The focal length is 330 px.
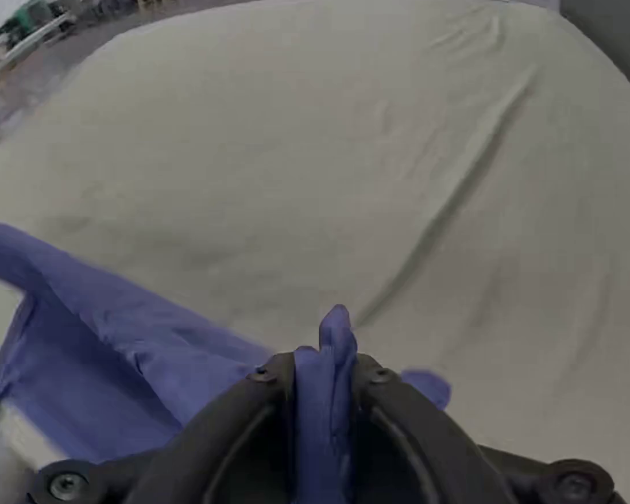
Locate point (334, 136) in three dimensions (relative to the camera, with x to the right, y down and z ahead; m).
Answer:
(0.030, -0.176, 0.475)

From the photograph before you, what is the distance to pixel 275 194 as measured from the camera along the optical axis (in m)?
0.43

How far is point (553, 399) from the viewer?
237 millimetres

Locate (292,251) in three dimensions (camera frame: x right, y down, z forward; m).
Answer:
(-0.026, -0.001, 0.374)

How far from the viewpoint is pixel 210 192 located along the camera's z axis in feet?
1.47

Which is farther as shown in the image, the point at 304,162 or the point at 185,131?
the point at 185,131

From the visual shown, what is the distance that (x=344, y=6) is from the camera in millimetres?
860

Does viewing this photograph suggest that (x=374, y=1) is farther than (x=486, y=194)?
Yes

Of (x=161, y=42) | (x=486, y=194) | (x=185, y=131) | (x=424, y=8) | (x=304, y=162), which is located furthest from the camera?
(x=161, y=42)

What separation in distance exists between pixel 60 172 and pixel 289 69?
0.56 meters

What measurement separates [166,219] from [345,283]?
27.2cm

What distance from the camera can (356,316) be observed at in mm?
321

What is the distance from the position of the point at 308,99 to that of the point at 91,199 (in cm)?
43.5

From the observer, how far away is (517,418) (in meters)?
0.24

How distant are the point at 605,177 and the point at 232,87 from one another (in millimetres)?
714

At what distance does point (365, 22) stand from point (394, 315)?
2.696 ft

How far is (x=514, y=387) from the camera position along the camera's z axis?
25.4 centimetres

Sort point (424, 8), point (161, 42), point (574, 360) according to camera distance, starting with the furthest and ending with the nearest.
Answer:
point (161, 42), point (424, 8), point (574, 360)

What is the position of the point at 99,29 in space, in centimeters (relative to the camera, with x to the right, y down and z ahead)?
(-406.0, -399.3, 419.5)

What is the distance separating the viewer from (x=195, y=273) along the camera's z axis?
376 mm

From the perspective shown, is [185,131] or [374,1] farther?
[374,1]

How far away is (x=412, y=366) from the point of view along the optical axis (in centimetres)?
28.5

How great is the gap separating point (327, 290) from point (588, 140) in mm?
494
